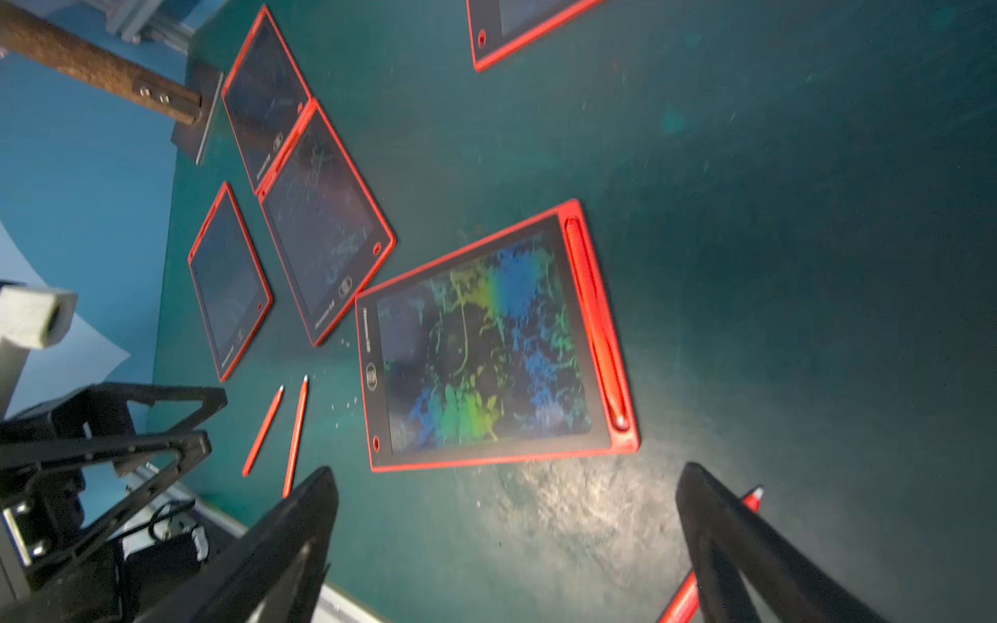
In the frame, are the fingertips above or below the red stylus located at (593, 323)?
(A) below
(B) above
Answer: A
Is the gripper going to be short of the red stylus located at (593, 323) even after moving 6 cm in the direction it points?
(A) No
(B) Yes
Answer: B
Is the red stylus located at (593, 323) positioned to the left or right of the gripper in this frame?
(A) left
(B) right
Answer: B
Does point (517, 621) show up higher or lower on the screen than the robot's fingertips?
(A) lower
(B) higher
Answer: A
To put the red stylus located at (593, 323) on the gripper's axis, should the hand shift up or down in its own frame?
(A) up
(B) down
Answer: B
